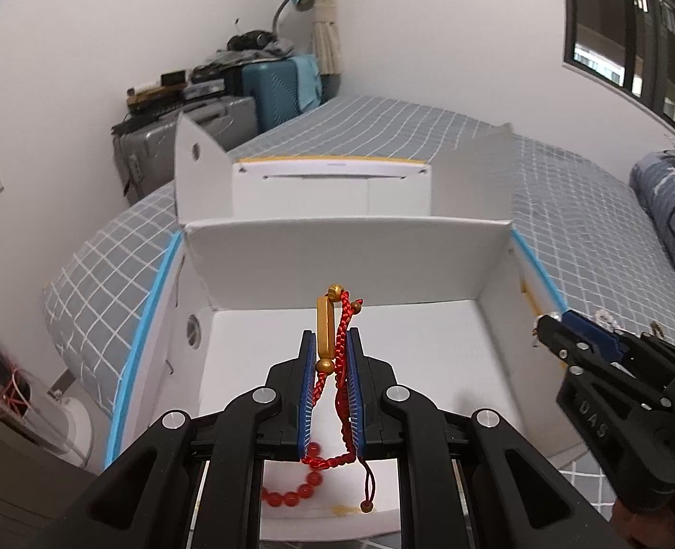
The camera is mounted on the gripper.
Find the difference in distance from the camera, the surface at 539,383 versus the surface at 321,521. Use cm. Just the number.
5

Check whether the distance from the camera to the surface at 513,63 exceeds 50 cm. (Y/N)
Y

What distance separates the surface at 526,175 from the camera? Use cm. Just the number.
74

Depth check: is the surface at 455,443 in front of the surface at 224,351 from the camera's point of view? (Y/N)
Y

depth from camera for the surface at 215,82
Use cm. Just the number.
73

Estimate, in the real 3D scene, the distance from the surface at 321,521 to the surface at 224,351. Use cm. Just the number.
19

